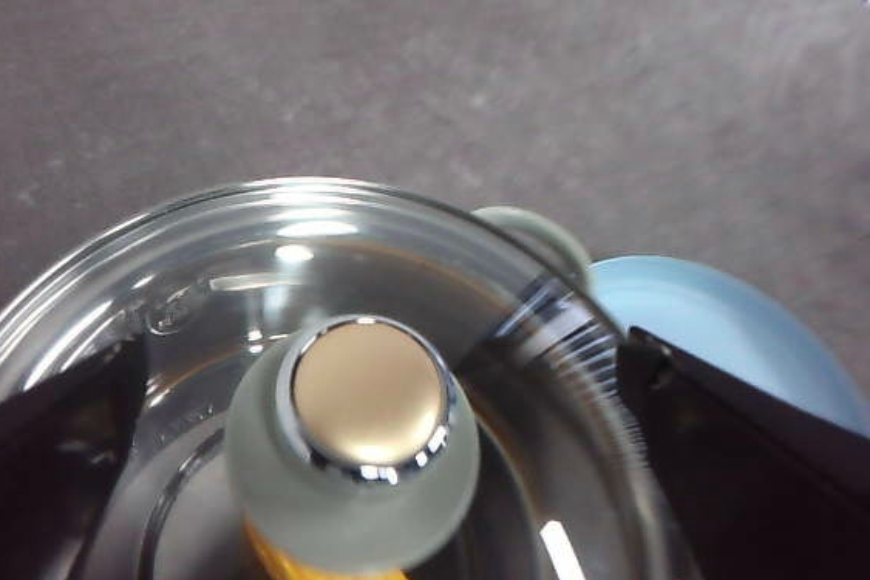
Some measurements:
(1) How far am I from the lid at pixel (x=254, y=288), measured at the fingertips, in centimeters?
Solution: 16.1cm
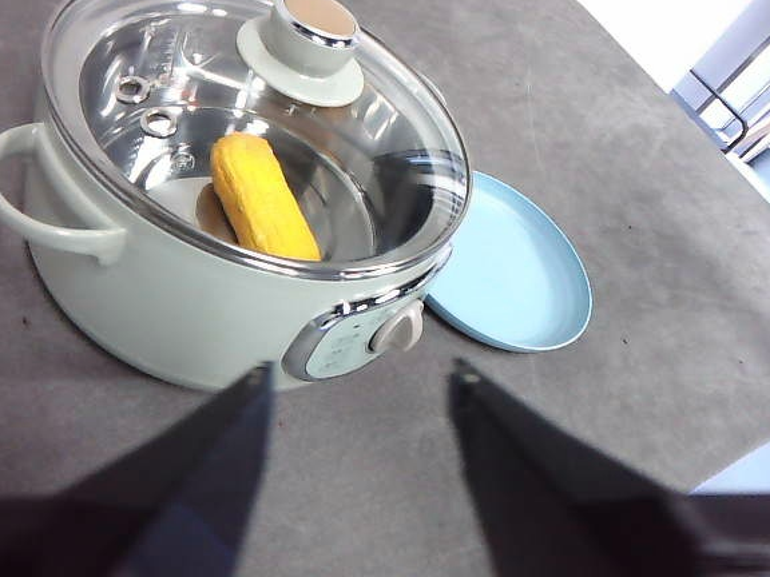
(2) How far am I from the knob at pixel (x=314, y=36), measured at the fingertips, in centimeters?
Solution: 20.7cm
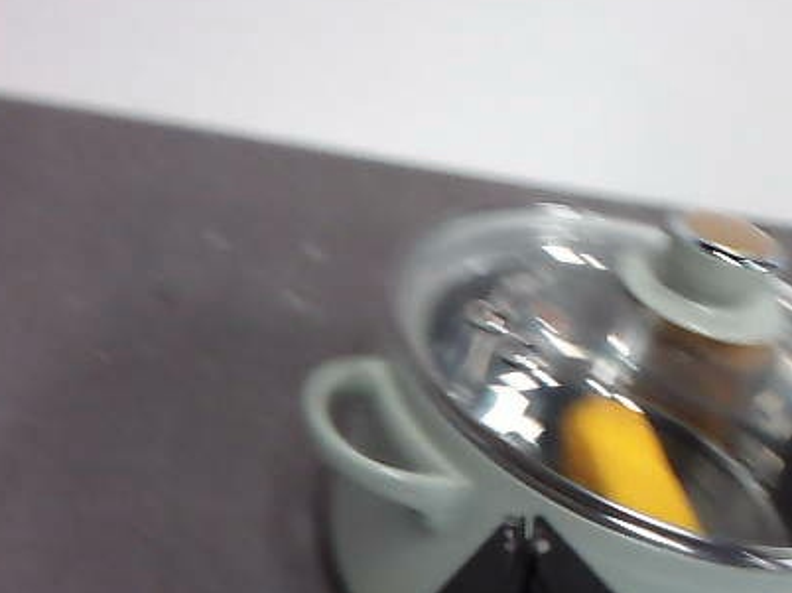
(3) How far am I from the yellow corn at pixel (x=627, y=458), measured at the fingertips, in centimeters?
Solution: 26.5cm
